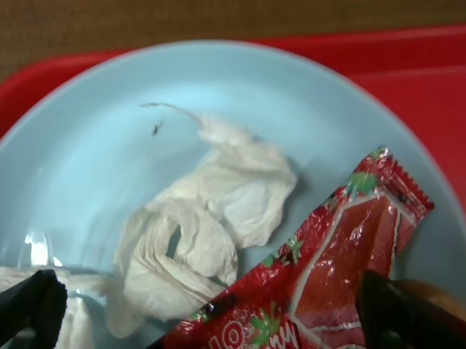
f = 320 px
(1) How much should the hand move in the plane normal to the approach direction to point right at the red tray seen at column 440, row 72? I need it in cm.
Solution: right by 11.5 cm, up by 5.0 cm
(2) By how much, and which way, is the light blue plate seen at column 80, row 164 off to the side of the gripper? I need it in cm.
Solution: left by 5.7 cm
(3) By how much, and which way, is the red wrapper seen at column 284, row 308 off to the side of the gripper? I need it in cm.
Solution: right by 2.5 cm
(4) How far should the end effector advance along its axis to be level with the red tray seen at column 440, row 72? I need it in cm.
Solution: 9.3 cm
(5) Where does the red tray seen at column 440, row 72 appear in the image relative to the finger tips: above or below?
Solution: above
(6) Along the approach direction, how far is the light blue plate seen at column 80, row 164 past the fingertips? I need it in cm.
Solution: 5.4 cm
